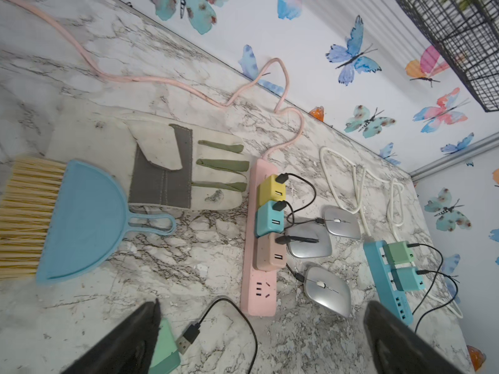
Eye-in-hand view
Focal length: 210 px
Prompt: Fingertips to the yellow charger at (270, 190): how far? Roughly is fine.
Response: 213 millimetres

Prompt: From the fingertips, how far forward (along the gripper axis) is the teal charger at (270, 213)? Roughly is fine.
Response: 176 millimetres

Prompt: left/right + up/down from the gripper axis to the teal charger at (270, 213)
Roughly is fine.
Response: 17 millimetres to the right; 65 millimetres down

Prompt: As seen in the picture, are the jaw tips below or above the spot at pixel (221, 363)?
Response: above

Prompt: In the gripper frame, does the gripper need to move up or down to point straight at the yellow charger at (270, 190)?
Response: down

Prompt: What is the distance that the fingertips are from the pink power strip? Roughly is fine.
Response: 202 millimetres

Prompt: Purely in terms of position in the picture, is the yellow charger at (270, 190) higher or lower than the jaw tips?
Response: higher

